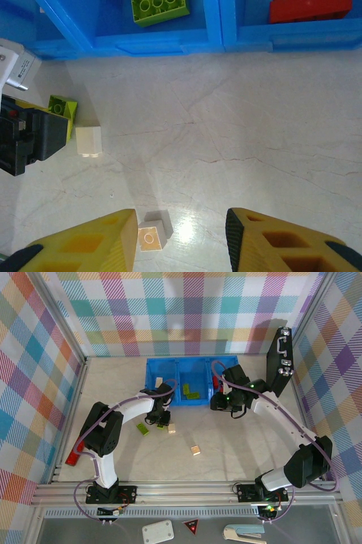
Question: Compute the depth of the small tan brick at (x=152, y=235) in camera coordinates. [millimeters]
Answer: 281

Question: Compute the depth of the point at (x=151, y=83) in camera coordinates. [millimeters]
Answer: 285

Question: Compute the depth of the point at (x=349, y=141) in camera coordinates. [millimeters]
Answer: 222

